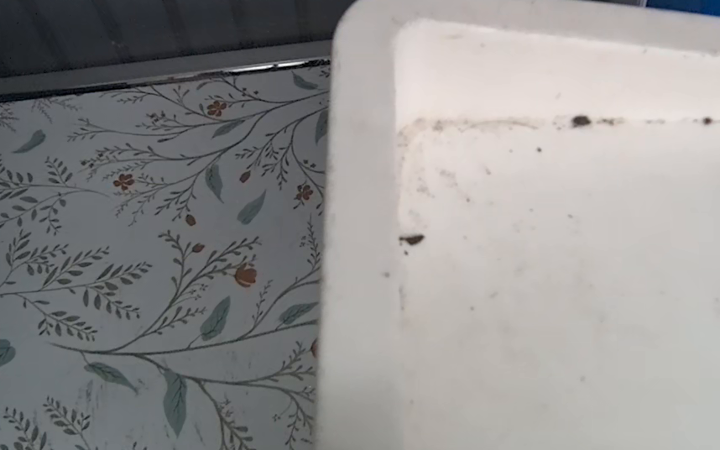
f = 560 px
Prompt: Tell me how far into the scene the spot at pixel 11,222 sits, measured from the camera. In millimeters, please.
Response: 434 millimeters.

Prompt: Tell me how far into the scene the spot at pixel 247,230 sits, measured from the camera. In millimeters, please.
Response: 427 millimeters.

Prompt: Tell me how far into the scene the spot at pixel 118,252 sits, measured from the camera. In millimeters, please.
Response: 421 millimeters.

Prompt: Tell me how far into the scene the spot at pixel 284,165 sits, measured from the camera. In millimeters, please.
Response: 452 millimeters.

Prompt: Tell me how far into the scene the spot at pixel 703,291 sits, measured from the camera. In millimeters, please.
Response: 135 millimeters.

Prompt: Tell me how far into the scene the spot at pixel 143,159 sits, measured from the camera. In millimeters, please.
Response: 457 millimeters.

